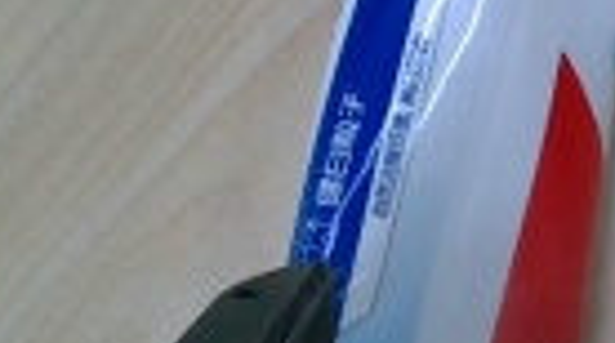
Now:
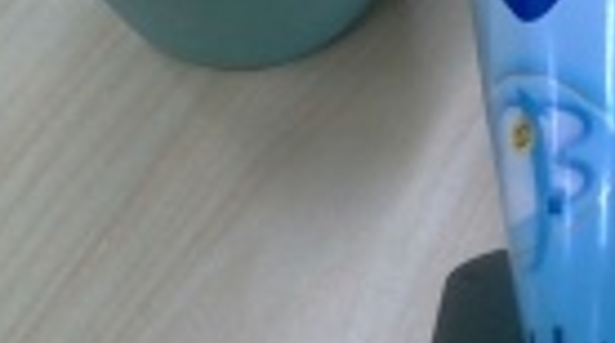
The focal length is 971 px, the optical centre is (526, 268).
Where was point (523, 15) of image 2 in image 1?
moved
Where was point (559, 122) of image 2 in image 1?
moved
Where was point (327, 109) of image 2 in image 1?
out of view
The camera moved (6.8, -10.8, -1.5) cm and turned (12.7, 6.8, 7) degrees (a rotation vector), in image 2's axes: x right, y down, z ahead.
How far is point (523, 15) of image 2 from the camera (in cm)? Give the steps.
Same point in image 1: it moved, so can't triangulate
Depth ≈ 8.1 cm
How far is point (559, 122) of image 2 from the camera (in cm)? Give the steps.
Same point in image 1: it moved, so can't triangulate
Depth ≈ 8.0 cm
